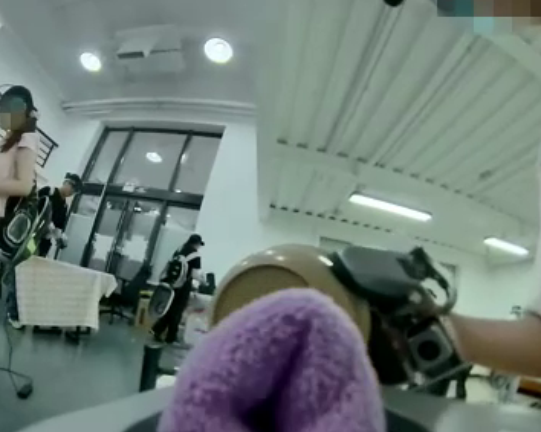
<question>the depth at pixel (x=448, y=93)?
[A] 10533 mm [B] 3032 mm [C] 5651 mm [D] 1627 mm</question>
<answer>D</answer>
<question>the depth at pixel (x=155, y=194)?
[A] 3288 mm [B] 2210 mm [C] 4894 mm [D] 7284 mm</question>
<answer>C</answer>
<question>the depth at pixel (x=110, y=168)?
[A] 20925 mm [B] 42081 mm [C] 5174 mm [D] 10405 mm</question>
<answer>C</answer>
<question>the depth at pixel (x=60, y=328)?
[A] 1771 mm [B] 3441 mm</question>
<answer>A</answer>
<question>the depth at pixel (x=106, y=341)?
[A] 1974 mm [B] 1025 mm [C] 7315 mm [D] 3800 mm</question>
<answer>A</answer>
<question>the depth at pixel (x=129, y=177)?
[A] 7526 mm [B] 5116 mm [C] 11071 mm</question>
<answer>B</answer>
